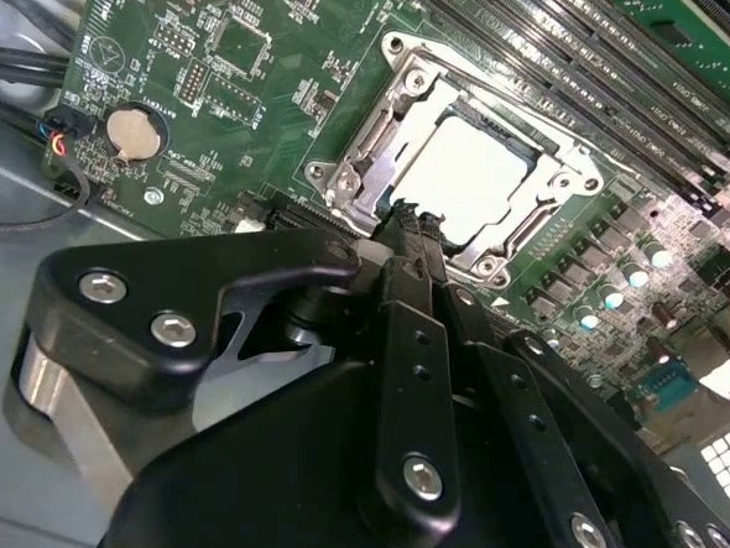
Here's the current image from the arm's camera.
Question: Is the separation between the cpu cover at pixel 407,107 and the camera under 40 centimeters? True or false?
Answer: true

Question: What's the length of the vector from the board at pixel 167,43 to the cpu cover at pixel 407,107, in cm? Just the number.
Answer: 8.7

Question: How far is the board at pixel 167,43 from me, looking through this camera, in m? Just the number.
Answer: 0.171

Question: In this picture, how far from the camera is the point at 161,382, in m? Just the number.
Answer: 0.066

